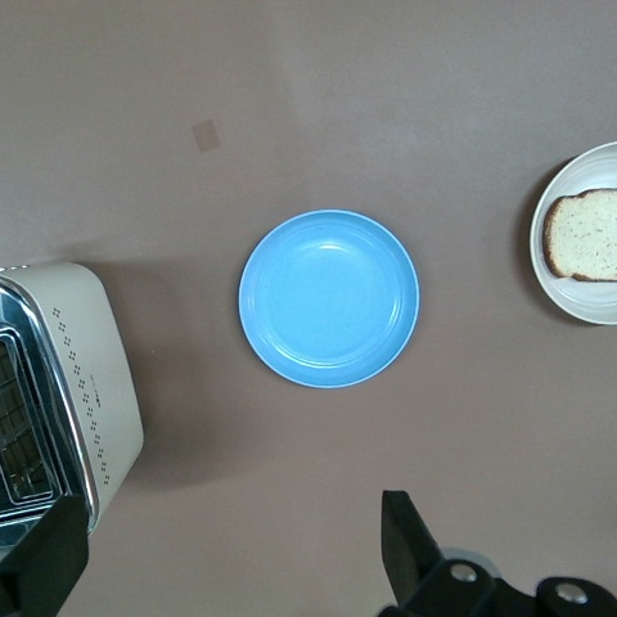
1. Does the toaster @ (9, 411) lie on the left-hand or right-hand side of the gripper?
Easy: left.
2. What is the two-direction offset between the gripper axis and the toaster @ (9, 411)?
Move 213 mm left and 45 mm down.
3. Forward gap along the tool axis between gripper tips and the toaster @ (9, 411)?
About 259 mm.
